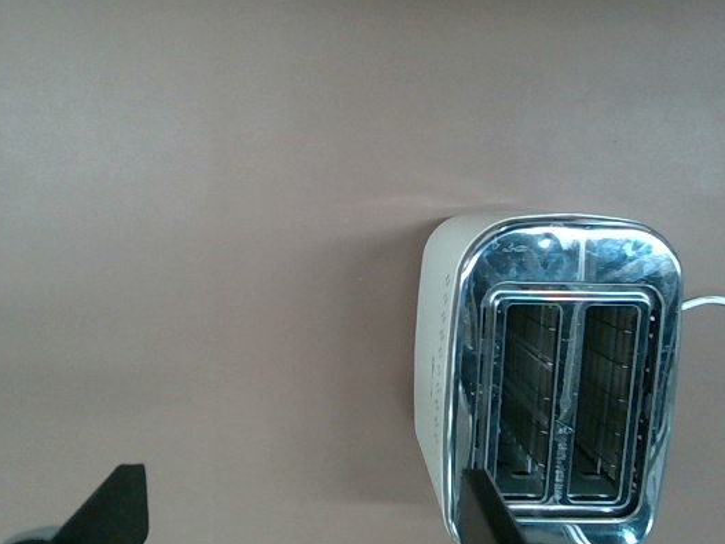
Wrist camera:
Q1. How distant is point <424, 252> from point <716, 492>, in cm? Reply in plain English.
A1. A straight line from point <716, 492> to point <424, 252> would be 40.7 cm long.

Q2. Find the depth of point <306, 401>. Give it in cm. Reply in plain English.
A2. Point <306, 401> is at a depth of 53.5 cm.

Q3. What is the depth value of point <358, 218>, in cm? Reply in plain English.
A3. In this image, the depth of point <358, 218> is roughly 51.6 cm.

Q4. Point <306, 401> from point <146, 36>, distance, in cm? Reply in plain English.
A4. From point <306, 401> to point <146, 36> it is 38.0 cm.

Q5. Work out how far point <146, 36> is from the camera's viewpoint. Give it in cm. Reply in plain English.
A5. From the look of it, point <146, 36> is 48.7 cm from the camera.

